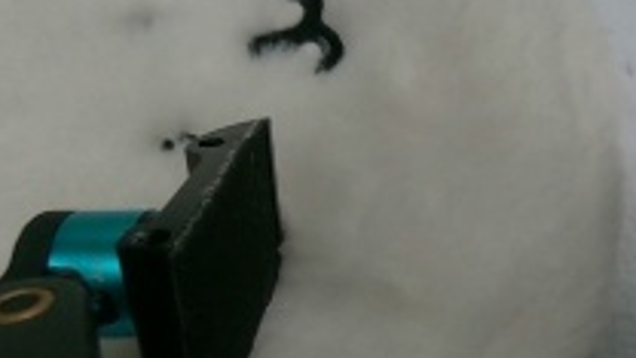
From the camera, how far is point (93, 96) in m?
0.152

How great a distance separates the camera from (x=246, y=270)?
0.085m

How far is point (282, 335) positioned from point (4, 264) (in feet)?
0.179

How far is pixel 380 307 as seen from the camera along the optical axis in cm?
11.3

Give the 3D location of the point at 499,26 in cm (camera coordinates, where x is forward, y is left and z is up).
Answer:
(13.9, -3.9, 3.3)

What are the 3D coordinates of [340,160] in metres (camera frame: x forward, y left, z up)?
(0.130, -0.005, 0.004)

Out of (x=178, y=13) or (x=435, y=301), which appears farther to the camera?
(x=178, y=13)

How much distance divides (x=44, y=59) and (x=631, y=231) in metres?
0.131

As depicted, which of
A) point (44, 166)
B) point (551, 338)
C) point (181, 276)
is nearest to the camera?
point (181, 276)

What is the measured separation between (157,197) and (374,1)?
6.6cm

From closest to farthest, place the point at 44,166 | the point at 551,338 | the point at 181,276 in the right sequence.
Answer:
the point at 181,276 → the point at 551,338 → the point at 44,166

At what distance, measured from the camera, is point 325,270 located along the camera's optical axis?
11.8 cm

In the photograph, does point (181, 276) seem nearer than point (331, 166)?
Yes

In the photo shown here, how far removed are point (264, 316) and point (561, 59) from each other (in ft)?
0.259

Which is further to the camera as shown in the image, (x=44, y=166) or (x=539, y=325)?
(x=44, y=166)

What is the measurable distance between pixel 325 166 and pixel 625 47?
66 mm

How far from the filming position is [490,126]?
0.416 ft

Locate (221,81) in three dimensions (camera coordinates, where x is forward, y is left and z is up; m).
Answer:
(0.147, 0.020, 0.021)

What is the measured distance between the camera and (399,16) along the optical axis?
0.146 meters

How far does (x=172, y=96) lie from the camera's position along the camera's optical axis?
14.8 centimetres

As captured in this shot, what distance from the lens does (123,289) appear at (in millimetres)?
75

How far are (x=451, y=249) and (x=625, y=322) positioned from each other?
1.26 inches

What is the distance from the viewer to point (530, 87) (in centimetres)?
12.9
